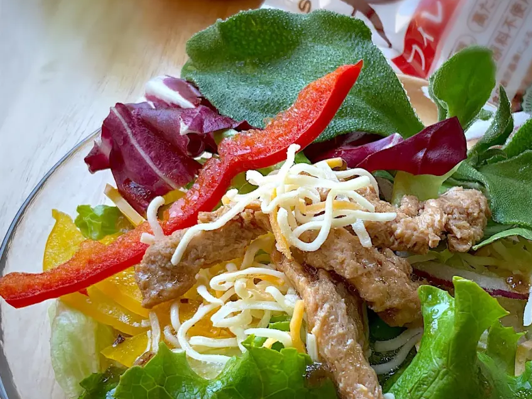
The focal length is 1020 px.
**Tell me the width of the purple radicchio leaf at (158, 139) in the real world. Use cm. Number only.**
4.3

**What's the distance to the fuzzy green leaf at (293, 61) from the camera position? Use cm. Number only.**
33.0

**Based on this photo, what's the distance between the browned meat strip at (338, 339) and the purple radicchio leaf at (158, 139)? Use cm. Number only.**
10.3

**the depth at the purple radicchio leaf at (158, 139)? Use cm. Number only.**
32.7

